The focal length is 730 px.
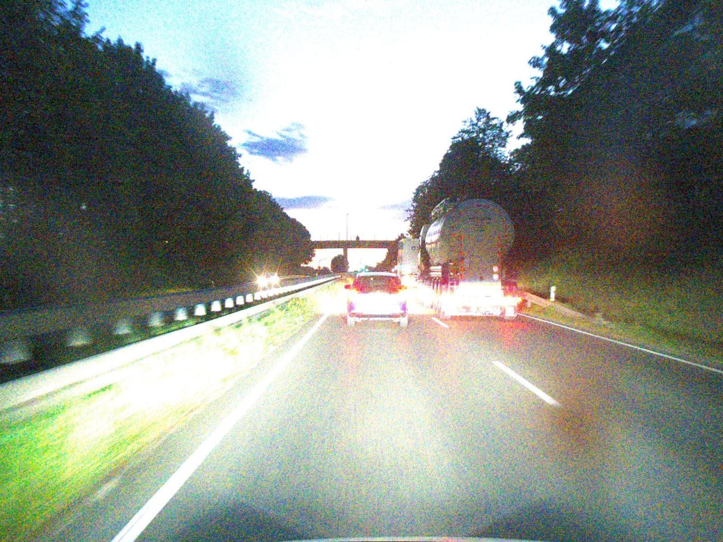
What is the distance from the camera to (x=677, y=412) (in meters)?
7.99

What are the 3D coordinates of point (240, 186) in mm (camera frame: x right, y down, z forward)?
(-11597, -7762, 70401)

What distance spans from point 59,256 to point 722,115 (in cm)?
3370

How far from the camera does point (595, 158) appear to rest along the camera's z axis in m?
26.5

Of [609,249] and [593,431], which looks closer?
[593,431]

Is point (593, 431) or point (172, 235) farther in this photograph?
point (172, 235)

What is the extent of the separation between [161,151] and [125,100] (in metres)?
5.52

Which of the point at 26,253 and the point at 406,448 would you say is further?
the point at 26,253

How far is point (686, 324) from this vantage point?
1957cm

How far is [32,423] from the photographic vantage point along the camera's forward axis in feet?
17.4

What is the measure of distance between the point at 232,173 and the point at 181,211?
5.01 metres

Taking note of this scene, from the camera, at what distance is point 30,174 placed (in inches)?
1397

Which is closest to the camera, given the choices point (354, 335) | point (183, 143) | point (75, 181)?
point (354, 335)

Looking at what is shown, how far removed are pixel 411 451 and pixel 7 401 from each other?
122 inches

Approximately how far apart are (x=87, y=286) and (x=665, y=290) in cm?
3270

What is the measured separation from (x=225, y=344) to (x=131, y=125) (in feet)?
130

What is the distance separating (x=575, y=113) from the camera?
89.5ft

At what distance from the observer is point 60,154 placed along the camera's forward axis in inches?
1279

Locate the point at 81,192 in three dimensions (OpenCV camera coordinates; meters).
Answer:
(-13.71, -3.68, 36.17)

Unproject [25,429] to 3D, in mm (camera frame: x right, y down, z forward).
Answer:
(-2050, 926, 4532)

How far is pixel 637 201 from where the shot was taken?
2572 cm

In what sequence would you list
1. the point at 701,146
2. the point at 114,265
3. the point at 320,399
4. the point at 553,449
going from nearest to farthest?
the point at 553,449
the point at 320,399
the point at 701,146
the point at 114,265

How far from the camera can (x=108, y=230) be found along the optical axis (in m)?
45.0
